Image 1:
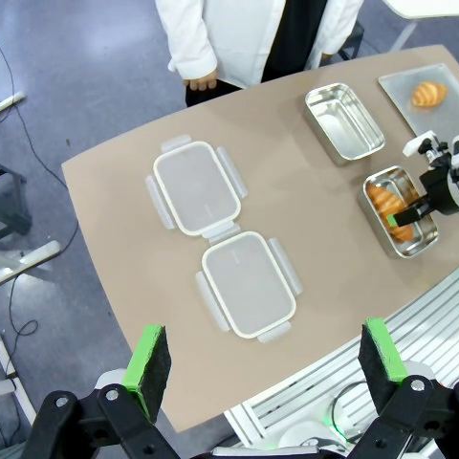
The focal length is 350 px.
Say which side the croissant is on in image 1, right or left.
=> right
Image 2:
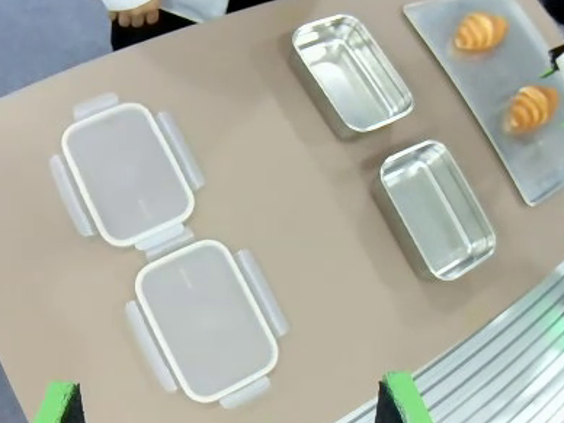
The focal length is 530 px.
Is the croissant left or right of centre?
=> right
